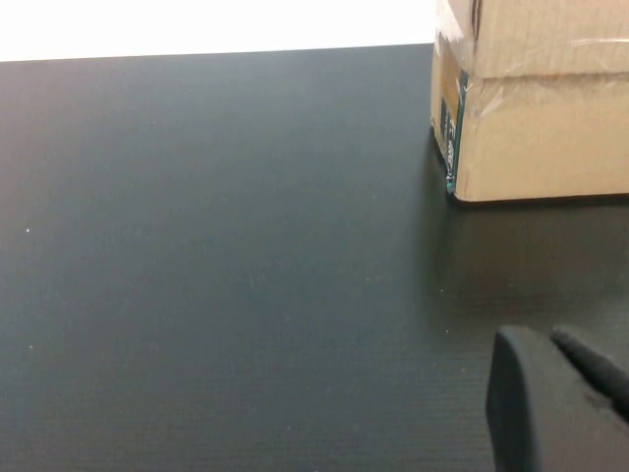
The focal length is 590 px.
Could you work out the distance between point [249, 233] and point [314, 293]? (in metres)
0.062 metres
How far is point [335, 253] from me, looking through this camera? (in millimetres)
319 millimetres
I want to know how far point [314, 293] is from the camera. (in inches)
11.7 inches
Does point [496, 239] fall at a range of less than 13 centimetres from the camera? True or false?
False
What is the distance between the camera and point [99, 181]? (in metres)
0.385 metres
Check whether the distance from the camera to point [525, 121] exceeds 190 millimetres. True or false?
True
